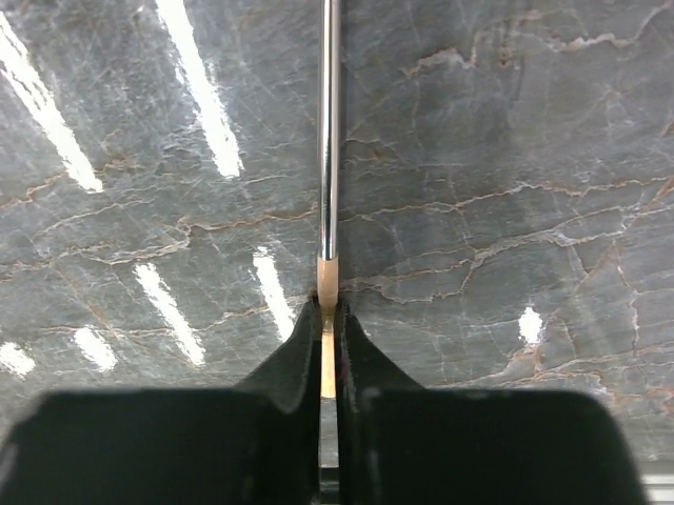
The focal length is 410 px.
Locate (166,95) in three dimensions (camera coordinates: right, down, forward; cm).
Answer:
(-4.1, -3.9, 10.0)

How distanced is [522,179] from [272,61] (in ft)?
0.238

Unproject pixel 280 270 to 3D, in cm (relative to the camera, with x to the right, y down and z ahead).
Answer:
(-1.8, 0.6, 13.9)

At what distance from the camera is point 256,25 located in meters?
0.089

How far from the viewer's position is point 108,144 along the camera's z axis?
0.360 feet

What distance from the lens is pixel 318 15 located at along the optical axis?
0.088 metres

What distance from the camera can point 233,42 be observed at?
0.092m

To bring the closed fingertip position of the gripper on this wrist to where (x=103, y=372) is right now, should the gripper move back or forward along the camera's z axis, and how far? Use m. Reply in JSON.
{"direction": "forward", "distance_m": 0.037}

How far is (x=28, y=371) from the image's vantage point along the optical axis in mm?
188

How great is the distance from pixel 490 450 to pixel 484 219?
0.329ft

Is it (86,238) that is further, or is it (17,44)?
(86,238)

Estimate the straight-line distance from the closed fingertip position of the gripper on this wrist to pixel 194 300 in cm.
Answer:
5.0

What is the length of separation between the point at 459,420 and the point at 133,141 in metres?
0.108

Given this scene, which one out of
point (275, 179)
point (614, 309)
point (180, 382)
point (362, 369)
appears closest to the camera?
point (362, 369)

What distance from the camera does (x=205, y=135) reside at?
0.107 meters

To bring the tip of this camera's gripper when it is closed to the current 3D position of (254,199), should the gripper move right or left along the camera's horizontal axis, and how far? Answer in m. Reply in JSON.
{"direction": "left", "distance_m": 0.022}

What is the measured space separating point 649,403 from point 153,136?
0.232 m

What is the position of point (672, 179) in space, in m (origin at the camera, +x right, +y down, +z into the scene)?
(0.092, -0.020, 0.111)

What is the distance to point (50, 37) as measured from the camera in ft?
0.303

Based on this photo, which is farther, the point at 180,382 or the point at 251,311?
the point at 180,382

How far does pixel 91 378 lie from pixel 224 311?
0.089 meters

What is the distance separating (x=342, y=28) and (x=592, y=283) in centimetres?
11.5

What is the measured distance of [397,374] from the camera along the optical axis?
3.30 inches

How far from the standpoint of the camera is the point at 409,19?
0.088 meters

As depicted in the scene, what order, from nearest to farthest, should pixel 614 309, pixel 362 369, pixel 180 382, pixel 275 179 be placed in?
pixel 362 369 → pixel 275 179 → pixel 614 309 → pixel 180 382

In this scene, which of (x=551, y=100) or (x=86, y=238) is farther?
(x=86, y=238)

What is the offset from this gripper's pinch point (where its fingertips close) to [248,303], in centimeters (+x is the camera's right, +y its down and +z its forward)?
(-3.0, -0.2, 0.2)
